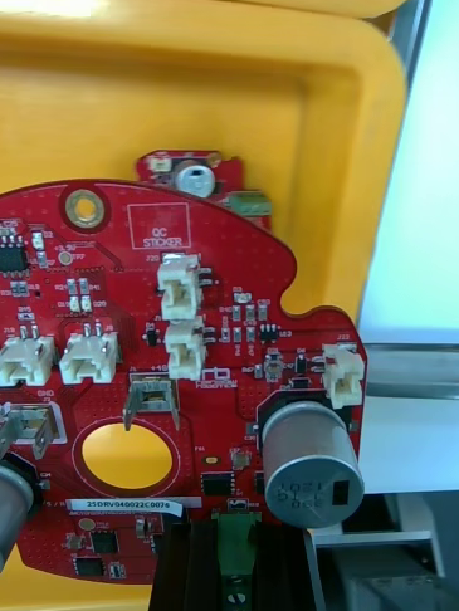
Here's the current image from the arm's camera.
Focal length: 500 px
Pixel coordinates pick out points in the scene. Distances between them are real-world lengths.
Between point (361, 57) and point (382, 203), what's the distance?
2.1 in.

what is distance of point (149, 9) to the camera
6.0 in.

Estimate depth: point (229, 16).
6.2 in.

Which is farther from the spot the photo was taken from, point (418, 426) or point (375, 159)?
Point (418, 426).

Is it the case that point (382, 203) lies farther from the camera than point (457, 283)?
No.

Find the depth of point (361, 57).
6.5 in.

